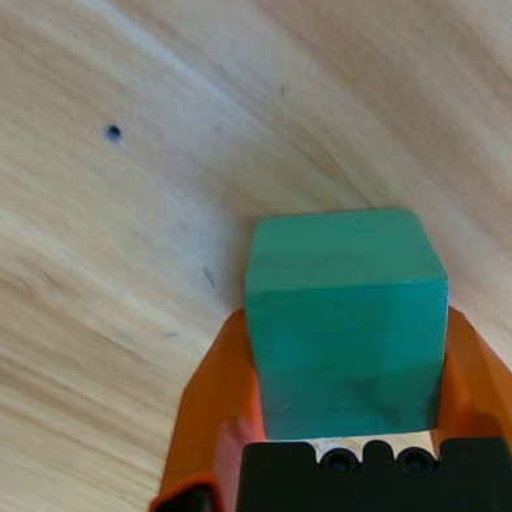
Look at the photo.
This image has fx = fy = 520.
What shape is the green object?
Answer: The green object is shaped like a cube.
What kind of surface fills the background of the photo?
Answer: The background is a light-coloured wooden surface with visible grain.
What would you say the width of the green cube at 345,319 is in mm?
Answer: around 39 millimetres
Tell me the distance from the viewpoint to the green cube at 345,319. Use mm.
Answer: around 101 millimetres
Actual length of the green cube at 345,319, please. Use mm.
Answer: around 55 millimetres
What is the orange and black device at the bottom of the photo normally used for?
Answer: It is a gripper, used for grasping and holding objects.
